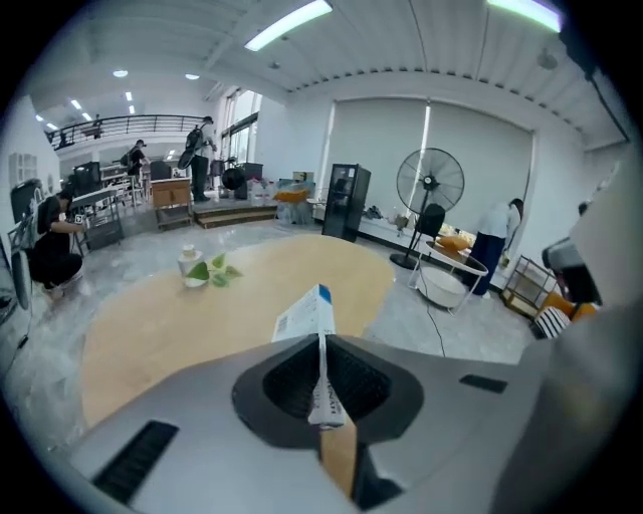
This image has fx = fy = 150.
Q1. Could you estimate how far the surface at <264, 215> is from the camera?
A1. ~2.90 metres.

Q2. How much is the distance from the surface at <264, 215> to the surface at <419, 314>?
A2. ~2.98 metres.

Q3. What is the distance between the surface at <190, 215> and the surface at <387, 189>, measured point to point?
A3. ~3.46 metres.

